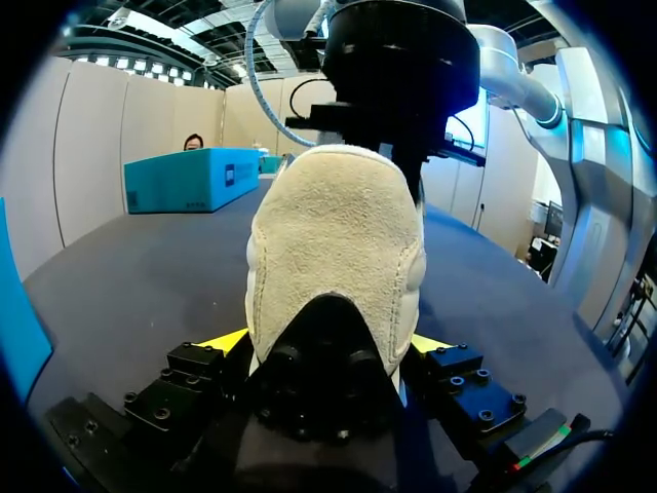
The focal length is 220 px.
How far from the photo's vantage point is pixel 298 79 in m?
1.910

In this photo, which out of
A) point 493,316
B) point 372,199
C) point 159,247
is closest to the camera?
point 372,199

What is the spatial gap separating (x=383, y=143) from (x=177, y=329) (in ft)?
0.647

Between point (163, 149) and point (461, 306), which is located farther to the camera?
point (163, 149)

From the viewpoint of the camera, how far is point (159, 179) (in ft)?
1.231

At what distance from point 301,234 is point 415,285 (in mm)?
47

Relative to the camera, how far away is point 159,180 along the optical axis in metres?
0.376

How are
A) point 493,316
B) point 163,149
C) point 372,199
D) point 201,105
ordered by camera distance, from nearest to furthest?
point 372,199 < point 493,316 < point 163,149 < point 201,105

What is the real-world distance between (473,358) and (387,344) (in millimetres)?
37

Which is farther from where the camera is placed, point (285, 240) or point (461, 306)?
point (461, 306)

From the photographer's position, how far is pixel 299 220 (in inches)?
2.97

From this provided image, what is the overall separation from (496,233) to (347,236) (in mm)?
2809

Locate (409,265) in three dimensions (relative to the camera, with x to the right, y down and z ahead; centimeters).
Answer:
(3.0, 0.5, 7.6)

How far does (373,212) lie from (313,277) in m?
0.031

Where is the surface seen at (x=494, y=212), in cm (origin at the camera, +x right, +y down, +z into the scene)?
(194.3, -45.9, 193.3)

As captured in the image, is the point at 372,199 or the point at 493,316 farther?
the point at 493,316

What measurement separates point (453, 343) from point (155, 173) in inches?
23.92

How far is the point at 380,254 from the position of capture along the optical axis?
0.074 meters

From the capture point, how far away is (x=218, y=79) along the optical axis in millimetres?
2733

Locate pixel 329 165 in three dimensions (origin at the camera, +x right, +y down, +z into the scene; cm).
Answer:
(0.1, -3.0, 7.3)

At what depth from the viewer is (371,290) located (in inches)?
2.86

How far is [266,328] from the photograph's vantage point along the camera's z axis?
0.074 metres

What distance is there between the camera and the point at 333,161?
0.238ft
